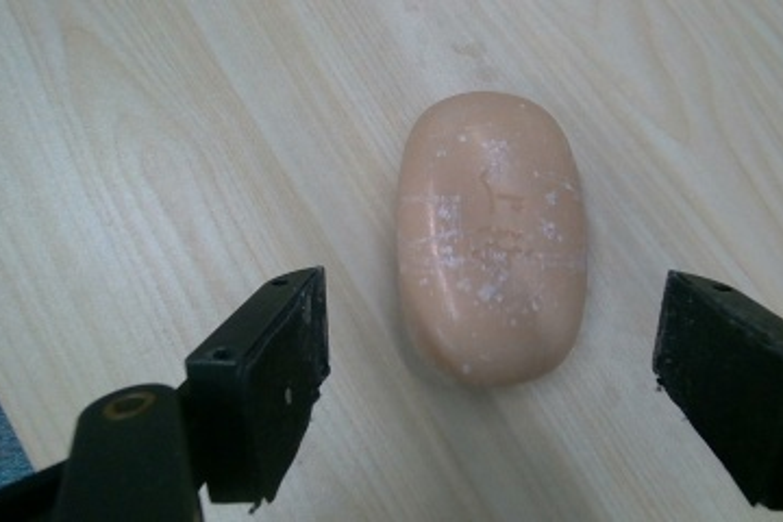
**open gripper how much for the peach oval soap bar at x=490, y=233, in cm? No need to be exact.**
6 centimetres

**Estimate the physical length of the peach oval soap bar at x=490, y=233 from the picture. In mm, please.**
91 millimetres

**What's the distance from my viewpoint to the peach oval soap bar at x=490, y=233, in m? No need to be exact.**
0.14 metres

